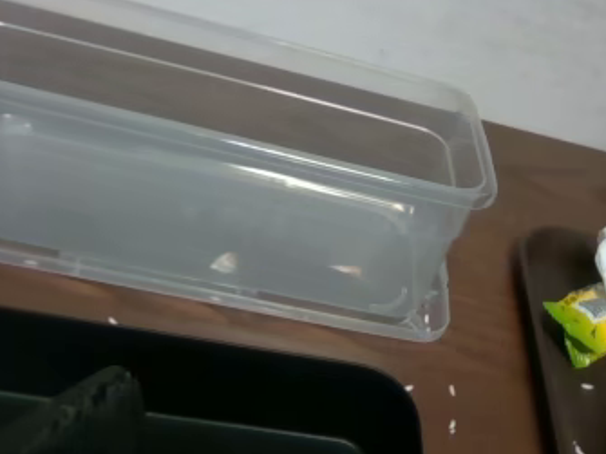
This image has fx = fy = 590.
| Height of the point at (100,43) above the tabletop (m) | 0.075 |
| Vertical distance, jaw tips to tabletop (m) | 0.162 |
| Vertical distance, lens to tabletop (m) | 0.239 |
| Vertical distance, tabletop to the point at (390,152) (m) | 0.050 |
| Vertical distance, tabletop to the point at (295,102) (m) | 0.068 |
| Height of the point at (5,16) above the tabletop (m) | 0.080 |
